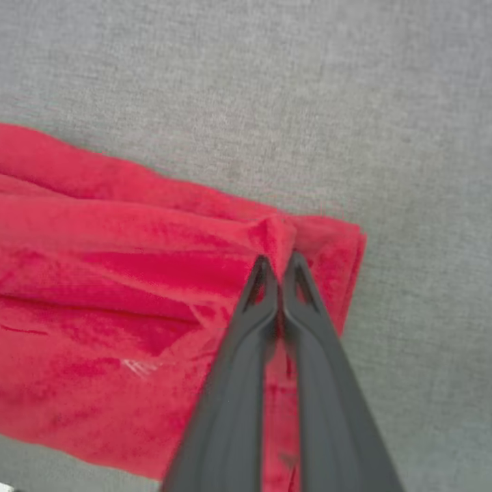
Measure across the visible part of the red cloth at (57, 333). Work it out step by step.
Physical span ≈ 14.3 cm
Opposite edges: (26, 442), (110, 157)
Span in pixels = √((110 - 26)² + (442 - 157)²) = 297 px
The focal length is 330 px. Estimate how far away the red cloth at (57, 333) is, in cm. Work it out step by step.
Depth = focal length × physical span / span in pixels = 330 × 14.3 / 297 = 15.9 cm
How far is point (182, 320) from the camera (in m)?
0.15
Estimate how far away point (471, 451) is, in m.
0.15
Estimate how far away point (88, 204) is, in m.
0.13
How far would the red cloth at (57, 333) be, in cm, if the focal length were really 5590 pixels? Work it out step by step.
Depth = focal length × physical span / span in pixels = 5590 × 14.3 / 297 = 269.1 cm
